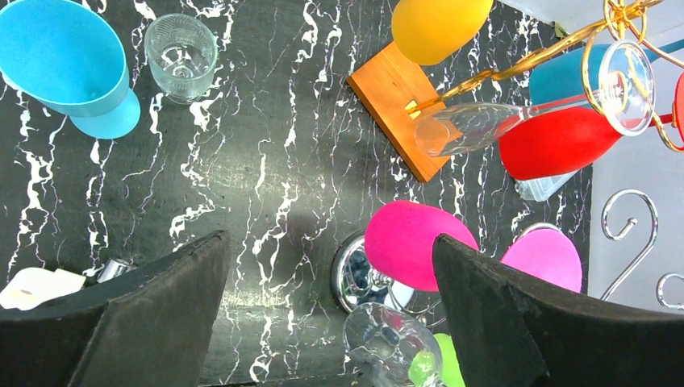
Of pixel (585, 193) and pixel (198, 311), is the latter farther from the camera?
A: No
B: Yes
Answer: A: No
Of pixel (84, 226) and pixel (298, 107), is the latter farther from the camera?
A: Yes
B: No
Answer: A: Yes
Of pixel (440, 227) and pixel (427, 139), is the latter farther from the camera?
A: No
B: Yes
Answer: B: Yes
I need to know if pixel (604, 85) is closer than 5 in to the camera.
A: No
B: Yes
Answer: A: No
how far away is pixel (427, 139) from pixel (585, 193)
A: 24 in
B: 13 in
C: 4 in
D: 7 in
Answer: A: 24 in
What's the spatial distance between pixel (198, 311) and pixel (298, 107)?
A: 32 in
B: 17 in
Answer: B: 17 in
